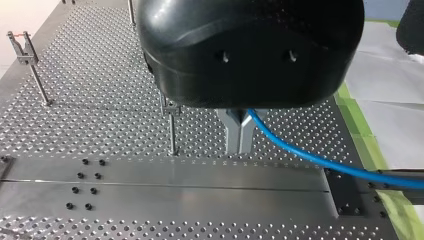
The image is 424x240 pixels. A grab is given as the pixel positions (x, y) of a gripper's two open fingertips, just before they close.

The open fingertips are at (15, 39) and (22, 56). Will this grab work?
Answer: Yes

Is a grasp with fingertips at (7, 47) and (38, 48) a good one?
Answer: Yes

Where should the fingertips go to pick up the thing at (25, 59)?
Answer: [[7, 48], [37, 47]]

